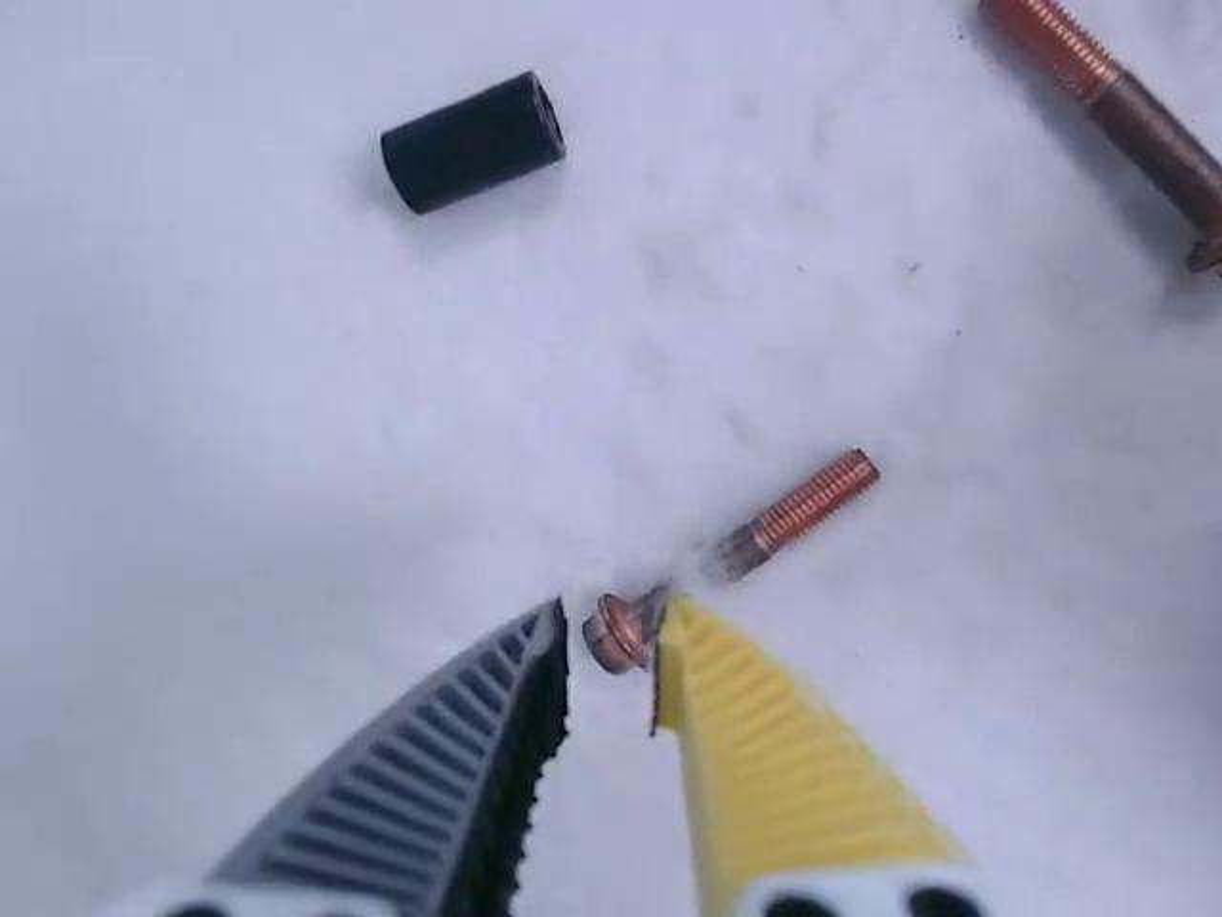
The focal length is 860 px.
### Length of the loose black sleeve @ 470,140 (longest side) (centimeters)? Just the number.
3

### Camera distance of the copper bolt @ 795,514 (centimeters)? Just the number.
18

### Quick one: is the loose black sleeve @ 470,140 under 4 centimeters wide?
yes

